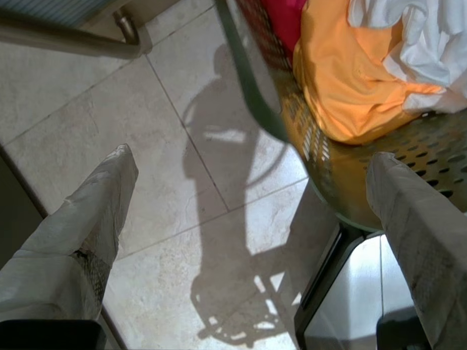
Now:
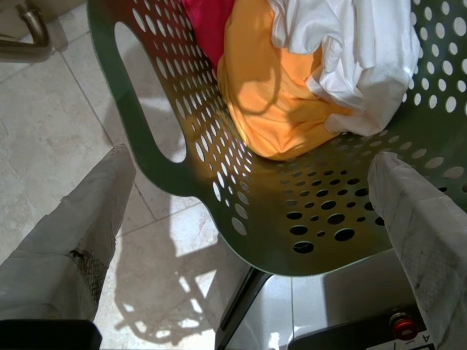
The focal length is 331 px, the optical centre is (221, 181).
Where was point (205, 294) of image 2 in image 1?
[276, 288]
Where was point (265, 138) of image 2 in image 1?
[341, 122]
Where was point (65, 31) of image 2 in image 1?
[151, 35]
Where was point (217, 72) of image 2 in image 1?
[292, 59]
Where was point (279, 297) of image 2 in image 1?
[364, 269]
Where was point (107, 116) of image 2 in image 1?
[185, 110]
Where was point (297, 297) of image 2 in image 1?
[383, 270]
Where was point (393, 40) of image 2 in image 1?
out of view
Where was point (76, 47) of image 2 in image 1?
[160, 49]
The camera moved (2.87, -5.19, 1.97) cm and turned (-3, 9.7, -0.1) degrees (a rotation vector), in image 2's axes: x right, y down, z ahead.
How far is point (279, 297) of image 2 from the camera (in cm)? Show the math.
Same point in image 1: (364, 269)
Lens distortion: small
Without the rotation = (364, 269) rotated by (3, -9.7, 0.1) degrees = (300, 247)
Parallax in y = 247 − 297 = -50 px
Pixels from centre = 247 − 181 = 66 px
Depth = (focal length × move down − pixels from centre × move ahead) / parallax = (331 × (-5.19) − 66 × 1.97) / (-50) = (-1717.89 − 130.02) / (-50) = -1847.91 / (-50) = 37.0 cm
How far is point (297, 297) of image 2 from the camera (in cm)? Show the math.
Same point in image 1: (383, 270)
Lens distortion: small
Without the rotation = (383, 270) rotated by (3, -9.7, 0.1) degrees = (317, 247)
Parallax in y = 247 − 297 = -50 px
Pixels from centre = 247 − 181 = 66 px
Depth = (focal length × move down − pixels from centre × move ahead) / parallax = (331 × (-5.19) − 66 × 1.97) / (-50) = (-1717.89 − 130.02) / (-50) = -1847.91 / (-50) = 37.0 cm
